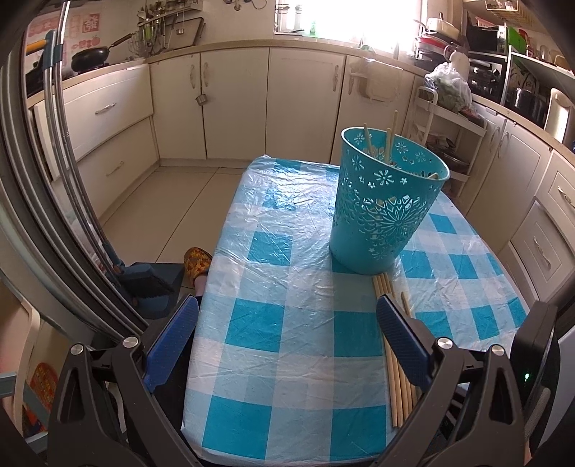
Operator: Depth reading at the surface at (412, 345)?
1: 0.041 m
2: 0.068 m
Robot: 2
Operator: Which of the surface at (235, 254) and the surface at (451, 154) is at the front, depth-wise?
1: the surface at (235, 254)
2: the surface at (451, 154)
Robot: 1
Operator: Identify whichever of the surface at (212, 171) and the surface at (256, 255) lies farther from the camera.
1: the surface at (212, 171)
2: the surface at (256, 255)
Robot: 1
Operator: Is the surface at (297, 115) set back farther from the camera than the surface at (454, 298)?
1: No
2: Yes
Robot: 2
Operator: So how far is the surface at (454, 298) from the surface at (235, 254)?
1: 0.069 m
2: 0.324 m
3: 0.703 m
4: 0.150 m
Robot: 2
